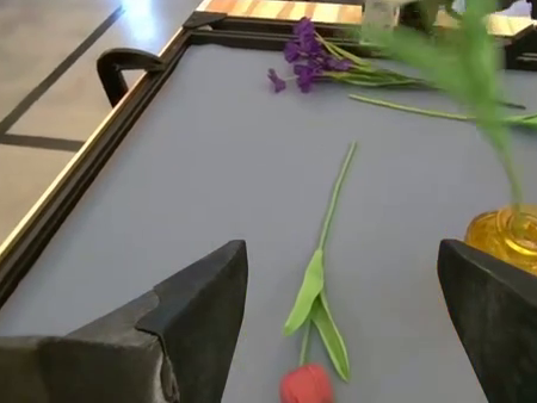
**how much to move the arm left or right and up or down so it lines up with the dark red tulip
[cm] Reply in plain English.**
1.1 centimetres to the left and 16.6 centimetres down, then it's aligned.

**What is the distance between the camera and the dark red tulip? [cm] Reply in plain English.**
The depth is 27.4 centimetres.

